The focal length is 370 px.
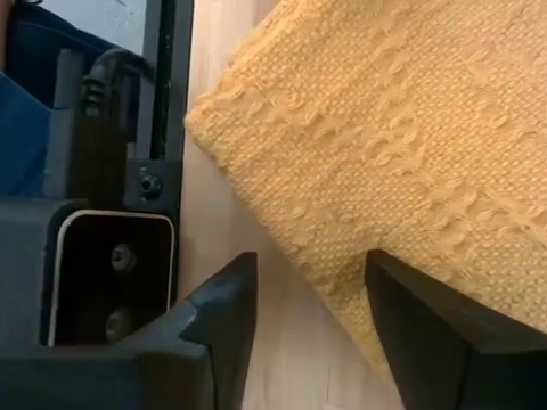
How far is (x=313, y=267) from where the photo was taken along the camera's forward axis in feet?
0.36

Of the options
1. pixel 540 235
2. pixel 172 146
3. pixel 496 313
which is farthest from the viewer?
pixel 172 146

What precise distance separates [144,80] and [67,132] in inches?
1.54

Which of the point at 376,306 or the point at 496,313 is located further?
the point at 376,306

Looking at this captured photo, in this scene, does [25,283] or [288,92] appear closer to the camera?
[25,283]

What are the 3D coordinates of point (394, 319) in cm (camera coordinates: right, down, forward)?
(2.8, 2.7, 8.5)

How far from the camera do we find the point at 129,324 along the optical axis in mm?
102

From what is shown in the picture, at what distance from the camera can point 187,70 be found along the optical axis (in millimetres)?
123

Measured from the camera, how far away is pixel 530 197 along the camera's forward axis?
9.6 centimetres

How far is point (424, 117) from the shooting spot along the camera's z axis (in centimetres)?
10.4

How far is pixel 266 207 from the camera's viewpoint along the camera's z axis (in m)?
0.11

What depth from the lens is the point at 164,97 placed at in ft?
0.41

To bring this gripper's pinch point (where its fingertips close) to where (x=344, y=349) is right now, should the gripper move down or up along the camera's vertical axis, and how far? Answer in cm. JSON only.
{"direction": "down", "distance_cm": 2.4}

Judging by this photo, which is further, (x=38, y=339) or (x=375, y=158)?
(x=375, y=158)

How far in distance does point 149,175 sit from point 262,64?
0.169 feet

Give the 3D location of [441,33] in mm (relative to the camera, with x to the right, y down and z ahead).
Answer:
(48, -49, 104)

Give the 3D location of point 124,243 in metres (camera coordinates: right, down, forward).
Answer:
(-0.040, 0.010, 0.100)

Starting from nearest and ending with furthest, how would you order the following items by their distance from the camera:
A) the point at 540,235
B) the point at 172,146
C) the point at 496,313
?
the point at 496,313 < the point at 540,235 < the point at 172,146

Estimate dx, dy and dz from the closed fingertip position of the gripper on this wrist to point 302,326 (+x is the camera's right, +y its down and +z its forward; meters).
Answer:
(-0.003, 0.018, 0.003)

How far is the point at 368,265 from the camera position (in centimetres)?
10.2

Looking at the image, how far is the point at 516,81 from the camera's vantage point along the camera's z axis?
98 mm

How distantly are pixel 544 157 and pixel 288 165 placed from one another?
68 millimetres

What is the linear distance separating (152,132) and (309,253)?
0.07 meters

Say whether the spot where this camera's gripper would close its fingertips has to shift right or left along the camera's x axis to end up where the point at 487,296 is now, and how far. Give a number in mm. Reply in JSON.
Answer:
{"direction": "right", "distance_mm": 46}

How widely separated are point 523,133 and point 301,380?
0.09 meters

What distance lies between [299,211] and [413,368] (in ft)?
0.17

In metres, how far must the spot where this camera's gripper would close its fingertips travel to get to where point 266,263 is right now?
0.01
